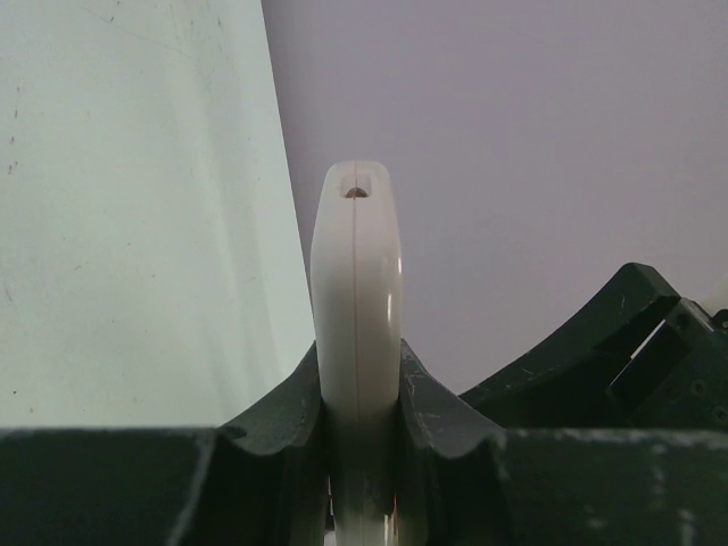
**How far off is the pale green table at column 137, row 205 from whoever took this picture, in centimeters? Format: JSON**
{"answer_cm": 31.6}

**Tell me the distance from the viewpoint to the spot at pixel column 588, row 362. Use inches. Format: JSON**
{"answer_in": 6.5}

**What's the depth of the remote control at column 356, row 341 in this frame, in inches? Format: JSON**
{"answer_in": 3.3}

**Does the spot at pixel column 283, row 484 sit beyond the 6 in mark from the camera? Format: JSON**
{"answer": false}

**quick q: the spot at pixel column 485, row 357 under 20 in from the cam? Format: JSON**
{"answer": false}

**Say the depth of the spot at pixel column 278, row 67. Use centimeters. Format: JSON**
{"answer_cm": 71.6}

